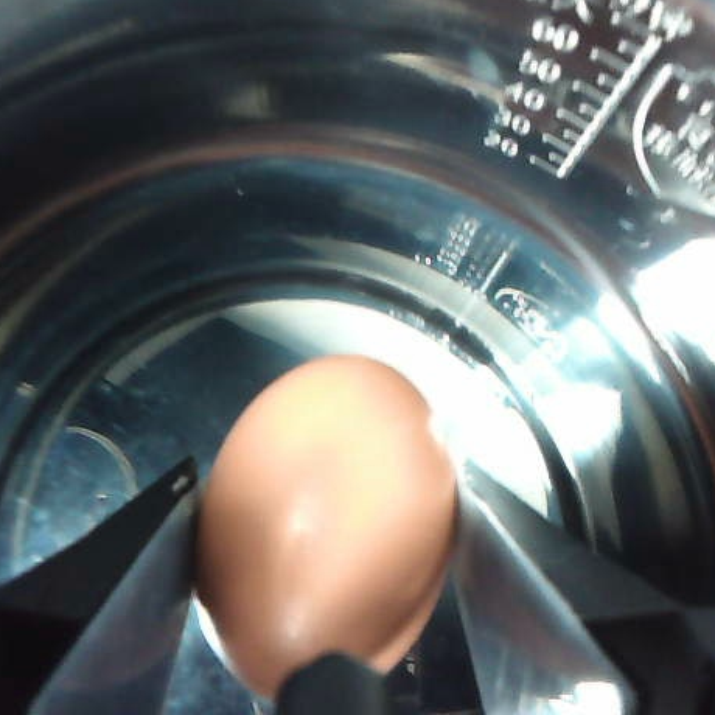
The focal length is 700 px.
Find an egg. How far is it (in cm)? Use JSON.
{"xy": [328, 513], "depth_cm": 9.9}
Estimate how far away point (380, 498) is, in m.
0.10
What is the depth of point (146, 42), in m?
0.13
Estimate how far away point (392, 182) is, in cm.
16.9
